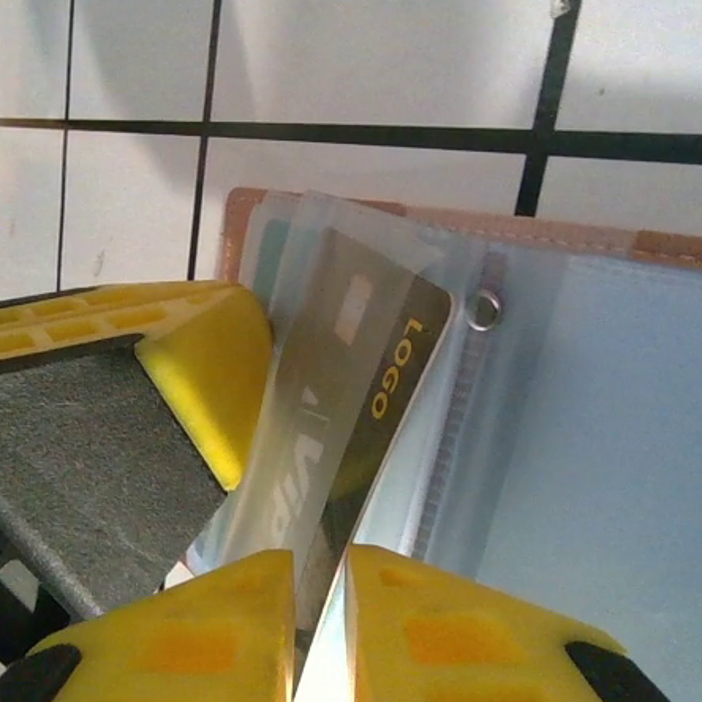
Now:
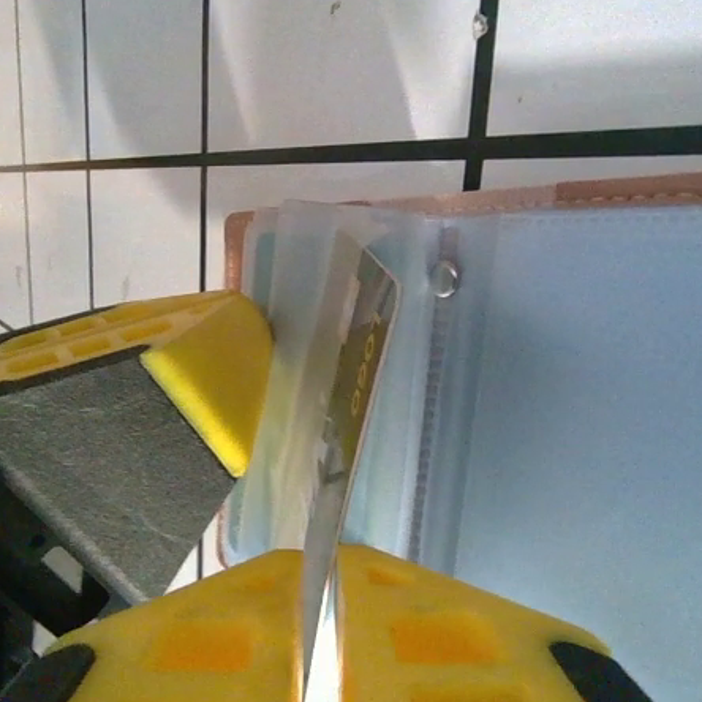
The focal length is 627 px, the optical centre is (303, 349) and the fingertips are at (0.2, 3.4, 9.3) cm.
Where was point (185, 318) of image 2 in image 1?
[183, 308]
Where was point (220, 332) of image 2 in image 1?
[221, 327]
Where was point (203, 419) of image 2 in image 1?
[197, 424]
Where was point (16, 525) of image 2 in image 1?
out of view
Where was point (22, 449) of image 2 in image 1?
out of view
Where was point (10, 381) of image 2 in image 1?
out of view
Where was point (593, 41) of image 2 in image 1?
[701, 42]
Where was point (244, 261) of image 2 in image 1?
[245, 247]
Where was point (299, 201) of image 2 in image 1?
[323, 194]
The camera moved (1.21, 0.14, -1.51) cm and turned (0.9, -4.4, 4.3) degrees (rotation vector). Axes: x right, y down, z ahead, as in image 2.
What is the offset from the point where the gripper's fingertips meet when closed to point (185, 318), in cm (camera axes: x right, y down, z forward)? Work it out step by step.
Same point in image 1: (183, 308)
Lens distortion: small
Corrected for the turn = (183, 308) rotated by (-0.9, 4.4, -4.3) degrees = (230, 326)
Parallax in x = 230 - 185 = 45 px
Pixels from centre = 230 - 303 = -73 px
Depth = (focal length · move right - pixels from centre · move ahead) / parallax = (627 · 1.21 - (-73) · (-1.51)) / 45 = (758.67 - 110.23) / 45 = 648.44 / 45 = 14.4 cm
Right of the camera = (x - centre x) · depth / focal length = (185 - 303) · 14.4 / 627 = -2.7 cm
Down from the camera = (y - centre y) · depth / focal length = (318 - 349) · 14.4 / 627 = -0.7 cm
From the fingertips = (right, down, depth) - fingertips = (-2.7, -0.7, 14.4) - (0.2, 3.4, 9.3) = (-2.9, -4.1, 5.1) cm
Between the fingers? no
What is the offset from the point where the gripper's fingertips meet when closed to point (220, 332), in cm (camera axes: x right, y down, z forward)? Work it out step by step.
Same point in image 1: (221, 327)
Lens distortion: small
Corrected for the turn = (221, 327) rotated by (-0.9, 4.4, -4.3) degrees = (269, 341)
Parallax in x = 269 - 220 = 49 px
Pixels from centre = 269 - 303 = -34 px
Depth = (focal length · move right - pixels from centre · move ahead) / parallax = (627 · 1.21 - (-34) · (-1.51)) / 49 = (758.67 - 51.34) / 49 = 707.33 / 49 = 14.4 cm
Right of the camera = (x - centre x) · depth / focal length = (220 - 303) · 14.4 / 627 = -1.9 cm
Down from the camera = (y - centre y) · depth / focal length = (332 - 349) · 14.4 / 627 = -0.4 cm
From the fingertips = (right, down, depth) - fingertips = (-1.9, -0.4, 14.4) - (0.2, 3.4, 9.3) = (-2.1, -3.8, 5.1) cm
Between the fingers? no
